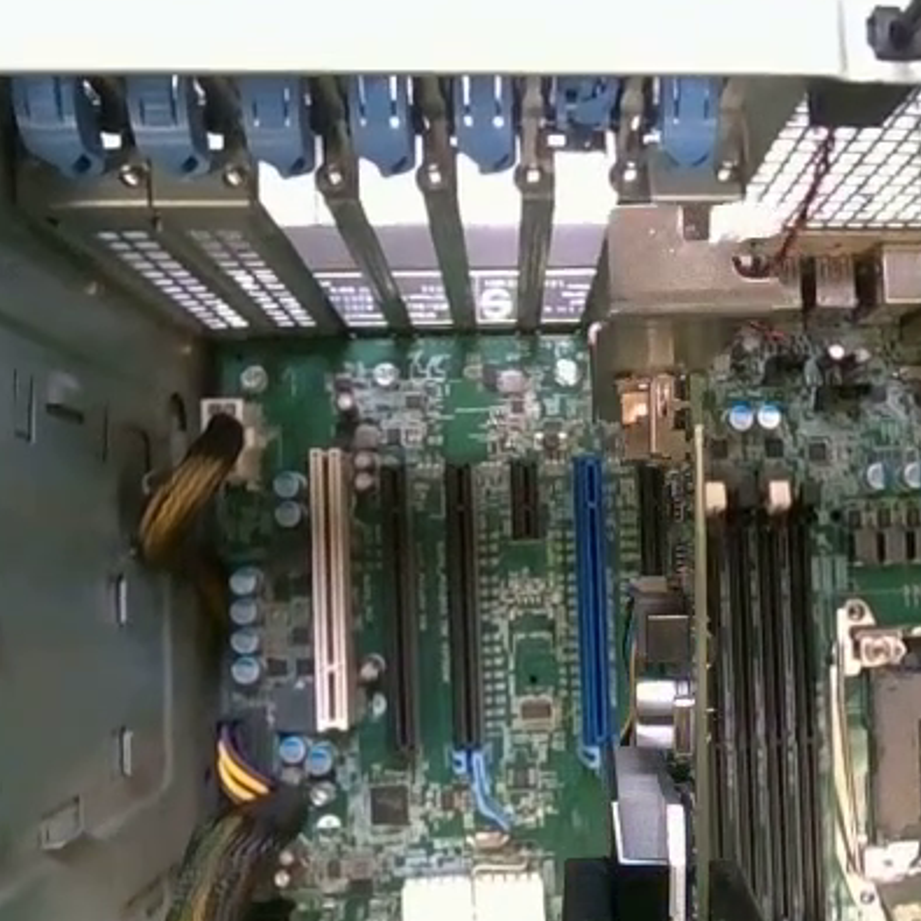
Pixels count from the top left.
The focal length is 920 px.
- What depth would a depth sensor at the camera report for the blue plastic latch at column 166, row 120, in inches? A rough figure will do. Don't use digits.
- seven inches
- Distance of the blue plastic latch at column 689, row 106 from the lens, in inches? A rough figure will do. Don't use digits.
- seven inches
